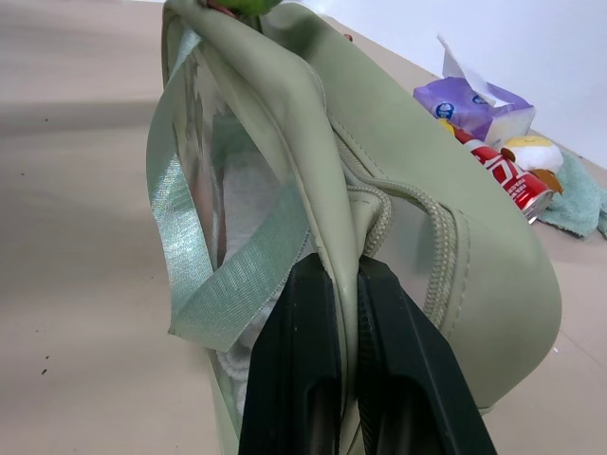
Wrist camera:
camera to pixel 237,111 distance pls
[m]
0.134 m
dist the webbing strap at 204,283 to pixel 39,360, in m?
0.132 m
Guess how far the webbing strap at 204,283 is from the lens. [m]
0.132 m
